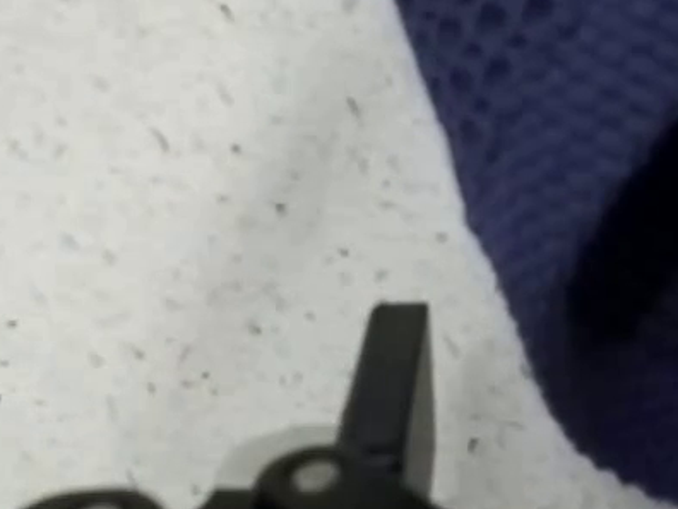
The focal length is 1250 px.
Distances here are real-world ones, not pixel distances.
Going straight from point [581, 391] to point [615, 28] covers 2.0 inches.
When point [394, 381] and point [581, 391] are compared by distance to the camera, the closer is point [394, 381].
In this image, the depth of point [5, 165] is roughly 8.3 inches.
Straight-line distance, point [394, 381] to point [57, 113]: 3.4 inches.
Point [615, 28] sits 5.3 inches from the camera.
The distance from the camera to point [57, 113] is 8.0 inches.
